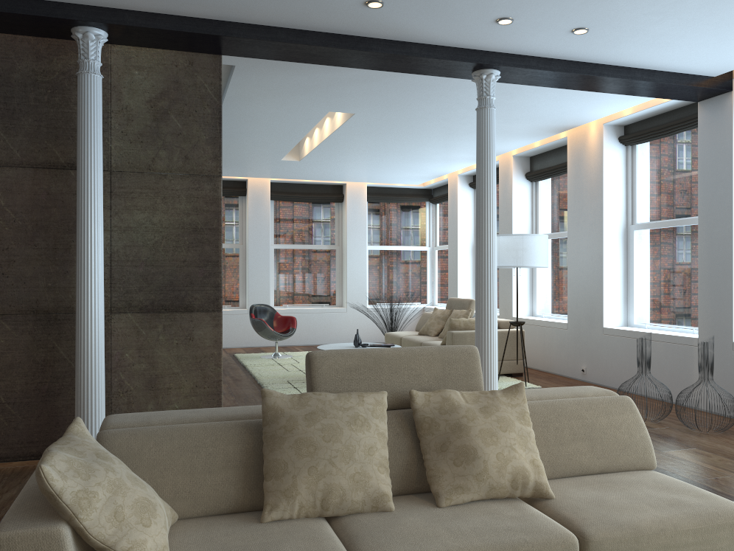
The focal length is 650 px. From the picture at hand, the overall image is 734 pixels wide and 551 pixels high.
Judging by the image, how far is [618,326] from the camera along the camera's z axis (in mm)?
7531

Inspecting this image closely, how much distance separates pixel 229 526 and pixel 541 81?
452 cm

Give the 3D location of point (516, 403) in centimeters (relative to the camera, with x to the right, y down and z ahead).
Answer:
(63, 54, 276)

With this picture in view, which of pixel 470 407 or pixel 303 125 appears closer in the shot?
pixel 470 407

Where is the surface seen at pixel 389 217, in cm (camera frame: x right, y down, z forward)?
(44, -113, 1283)

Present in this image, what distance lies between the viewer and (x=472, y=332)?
26.2 ft

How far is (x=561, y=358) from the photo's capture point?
8.26 meters

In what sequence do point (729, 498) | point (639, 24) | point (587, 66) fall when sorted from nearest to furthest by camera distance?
point (729, 498), point (639, 24), point (587, 66)

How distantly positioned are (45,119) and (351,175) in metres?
6.99

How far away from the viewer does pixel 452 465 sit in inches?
98.8

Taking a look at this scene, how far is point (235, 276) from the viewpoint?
39.1ft

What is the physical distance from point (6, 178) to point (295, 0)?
2.29 m

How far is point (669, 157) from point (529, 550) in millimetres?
5946

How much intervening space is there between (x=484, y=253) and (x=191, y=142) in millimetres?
2394

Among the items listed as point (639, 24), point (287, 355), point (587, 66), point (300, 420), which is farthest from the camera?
point (287, 355)

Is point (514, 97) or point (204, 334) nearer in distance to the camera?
point (204, 334)

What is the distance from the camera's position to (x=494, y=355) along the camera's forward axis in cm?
519

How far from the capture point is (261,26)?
179 inches

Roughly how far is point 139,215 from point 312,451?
293 centimetres

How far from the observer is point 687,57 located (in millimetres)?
5185

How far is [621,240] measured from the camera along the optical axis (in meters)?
7.54

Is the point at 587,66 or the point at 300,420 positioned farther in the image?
the point at 587,66

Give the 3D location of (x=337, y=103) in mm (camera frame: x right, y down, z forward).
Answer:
(-300, -1727, 6580)
